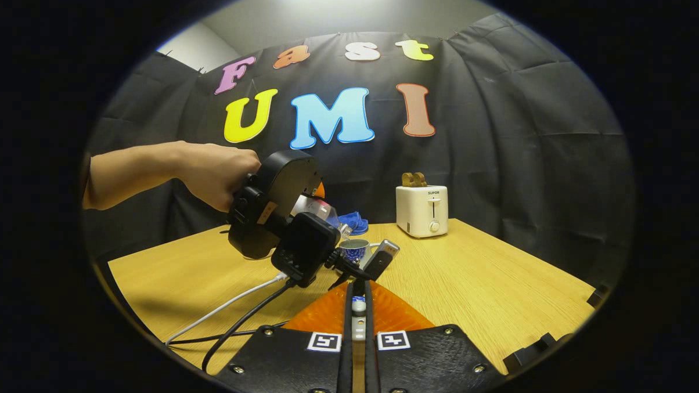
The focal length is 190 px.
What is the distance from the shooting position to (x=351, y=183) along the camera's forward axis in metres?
0.753

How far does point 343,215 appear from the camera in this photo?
769 millimetres

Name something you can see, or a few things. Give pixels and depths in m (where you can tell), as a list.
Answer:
- bottle [319,209]
- wooden table [496,285]: 0.196 m
- white toaster [422,211]: 0.497 m
- blue cloth [355,222]: 0.639 m
- teapot lid [359,306]: 0.097 m

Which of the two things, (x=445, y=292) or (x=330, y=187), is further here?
(x=330, y=187)

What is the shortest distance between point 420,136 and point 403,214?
406mm

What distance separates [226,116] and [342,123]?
0.628 metres

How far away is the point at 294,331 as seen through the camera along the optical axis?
0.202 feet

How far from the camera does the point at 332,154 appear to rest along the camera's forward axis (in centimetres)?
74.7

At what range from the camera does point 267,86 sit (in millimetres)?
748

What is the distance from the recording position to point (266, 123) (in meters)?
0.743

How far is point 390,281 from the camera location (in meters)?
0.287

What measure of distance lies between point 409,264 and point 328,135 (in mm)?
637

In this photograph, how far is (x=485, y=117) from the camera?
597 mm

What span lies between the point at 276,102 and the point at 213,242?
759mm

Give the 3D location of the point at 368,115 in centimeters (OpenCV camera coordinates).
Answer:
(8.1, -39.9, 73.2)

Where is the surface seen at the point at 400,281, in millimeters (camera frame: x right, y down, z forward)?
(88, 168, 282)

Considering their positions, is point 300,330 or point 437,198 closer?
point 300,330

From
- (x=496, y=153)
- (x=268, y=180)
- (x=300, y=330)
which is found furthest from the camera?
(x=496, y=153)
